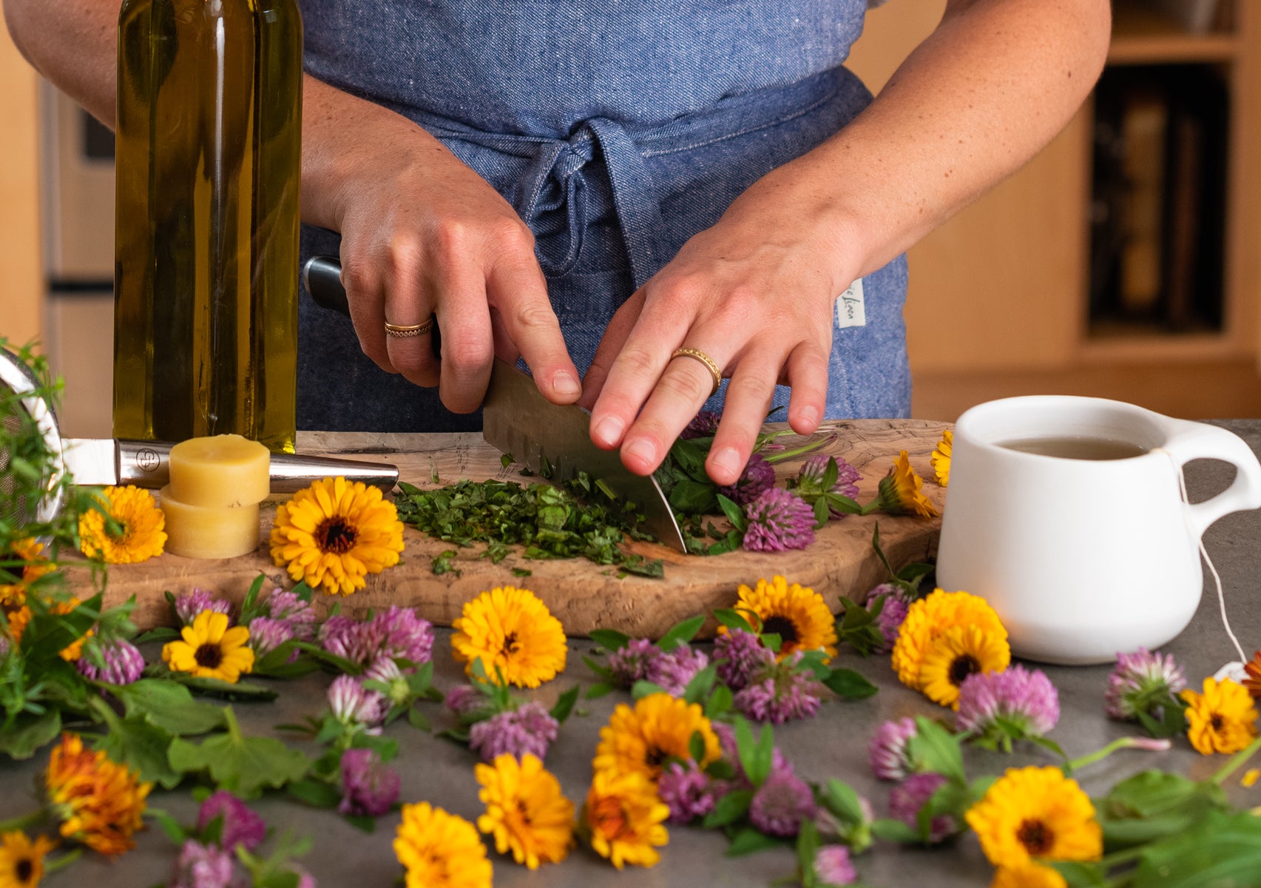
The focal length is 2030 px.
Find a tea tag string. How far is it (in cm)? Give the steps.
Position in the image: (1221, 596)
Edge pixels: (1168, 452), (1241, 681)
Size in the image = sqrt((1241 - 1168)^2 + (681 - 452)^2) = 240 px
Real size ≈ 8.4 cm
Distance from the camera = focal length * real size / size in the image = 2030 * 8.4 / 240 = 71.0 cm
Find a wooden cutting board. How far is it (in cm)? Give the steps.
Position in the image: (577, 578)
Edge pixels: (111, 572), (937, 521)
Size in the image = sqrt((937 - 111)^2 + (572 - 521)^2) = 828 px
Real size ≈ 31.3 cm
Distance from the camera = focal length * real size / size in the image = 2030 * 31.3 / 828 = 76.7 cm
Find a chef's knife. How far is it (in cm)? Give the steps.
Position in the image: (534, 422)
Edge pixels: (303, 268), (685, 544)
Size in the image = sqrt((685 - 303)^2 + (544 - 268)^2) = 471 px
Real size ≈ 20.1 cm
Distance from the camera = focal length * real size / size in the image = 2030 * 20.1 / 471 = 86.6 cm
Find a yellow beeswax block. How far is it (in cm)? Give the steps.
Position in the image: (220, 472)
Edge pixels: (171, 472), (270, 472)
Size in the image = 270 - 171 = 99 px
Real size ≈ 3.8 cm
Distance from the camera = focal length * real size / size in the image = 2030 * 3.8 / 99 = 77.9 cm
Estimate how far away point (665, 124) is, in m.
1.01
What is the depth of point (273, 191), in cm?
85.6
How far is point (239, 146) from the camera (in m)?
0.84
